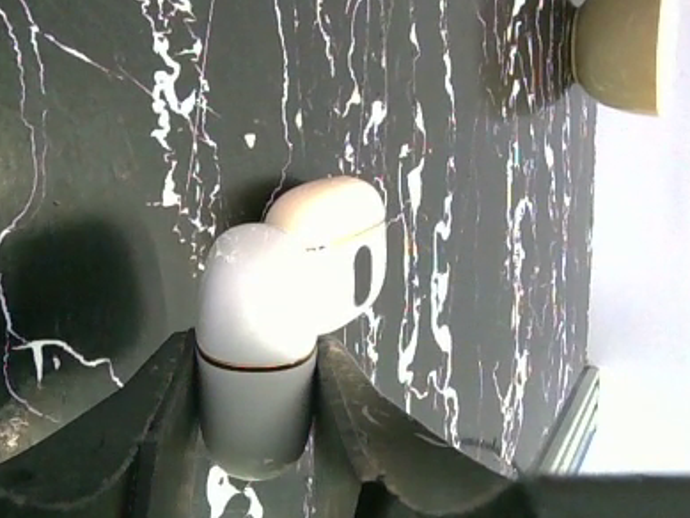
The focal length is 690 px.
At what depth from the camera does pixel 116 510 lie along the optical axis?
0.200 ft

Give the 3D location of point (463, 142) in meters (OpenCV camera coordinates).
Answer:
(0.058, -0.058, 0.355)

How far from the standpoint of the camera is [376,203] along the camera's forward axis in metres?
0.222

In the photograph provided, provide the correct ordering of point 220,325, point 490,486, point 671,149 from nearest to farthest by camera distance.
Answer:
point 490,486
point 220,325
point 671,149

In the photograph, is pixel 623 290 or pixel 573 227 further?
pixel 623 290

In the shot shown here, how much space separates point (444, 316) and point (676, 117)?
469 millimetres

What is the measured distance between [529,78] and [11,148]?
1.256 feet

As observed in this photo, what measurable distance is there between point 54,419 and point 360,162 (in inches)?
5.99

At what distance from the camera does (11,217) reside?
0.128 m

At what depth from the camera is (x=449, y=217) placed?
34.6 cm

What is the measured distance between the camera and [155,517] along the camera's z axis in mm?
80

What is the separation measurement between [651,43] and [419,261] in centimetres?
29.3

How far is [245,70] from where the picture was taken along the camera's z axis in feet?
0.629

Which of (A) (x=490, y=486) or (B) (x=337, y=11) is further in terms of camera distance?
(B) (x=337, y=11)

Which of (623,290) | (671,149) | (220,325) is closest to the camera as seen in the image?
(220,325)

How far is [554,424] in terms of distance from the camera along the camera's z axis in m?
0.622

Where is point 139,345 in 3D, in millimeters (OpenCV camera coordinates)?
(-50, 21, 163)

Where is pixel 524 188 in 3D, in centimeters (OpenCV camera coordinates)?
(11.4, -4.5, 46.2)

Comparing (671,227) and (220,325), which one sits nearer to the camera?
(220,325)

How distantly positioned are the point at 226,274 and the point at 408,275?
0.621 ft

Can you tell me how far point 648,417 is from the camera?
0.804 meters

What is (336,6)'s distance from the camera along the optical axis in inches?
9.18

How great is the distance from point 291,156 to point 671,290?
0.642 metres
